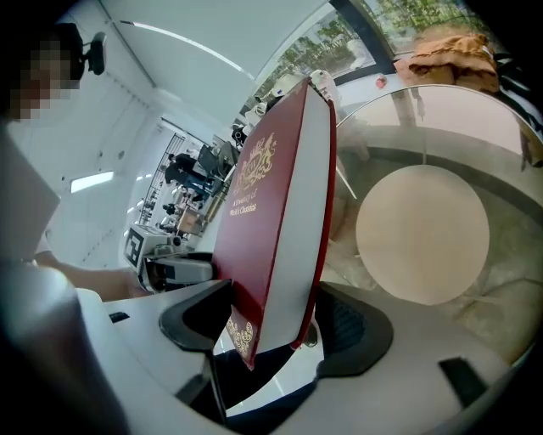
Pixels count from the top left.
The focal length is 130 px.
I want the one farther from the camera, the spot at x=187, y=217 or the spot at x=181, y=115.
the spot at x=187, y=217
farther from camera: the spot at x=381, y=204 or the spot at x=360, y=267?
the spot at x=360, y=267
Depth to the spot at x=345, y=123, please.
30.0 centimeters
Say how much deeper the spot at x=237, y=107 sits than the spot at x=296, y=226.
118.7 centimeters
need distance the spot at x=296, y=226 to the spot at x=237, y=107
186.0 centimeters
